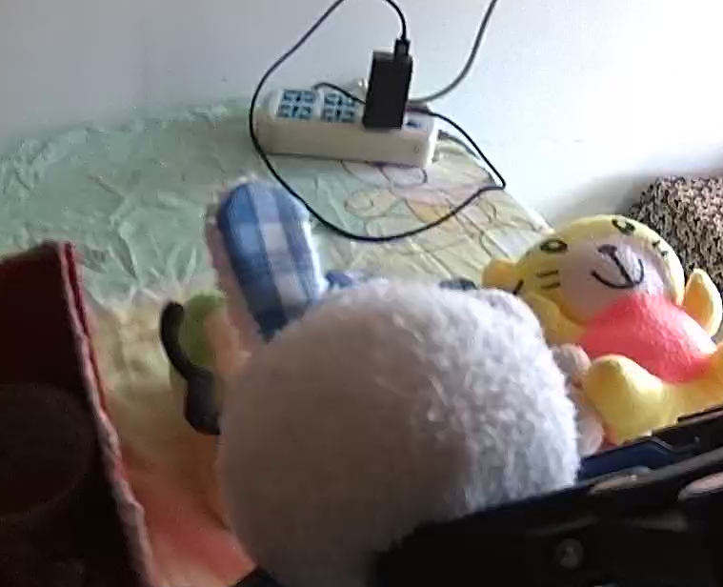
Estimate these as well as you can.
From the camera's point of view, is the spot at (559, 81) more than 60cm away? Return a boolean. true
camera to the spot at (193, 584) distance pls approximately 30.4cm
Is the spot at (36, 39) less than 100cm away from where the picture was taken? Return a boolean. true
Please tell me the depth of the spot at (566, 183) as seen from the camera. approximately 105.0cm
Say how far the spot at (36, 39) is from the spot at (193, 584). approximately 53.9cm
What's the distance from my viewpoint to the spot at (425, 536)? approximately 10.1cm
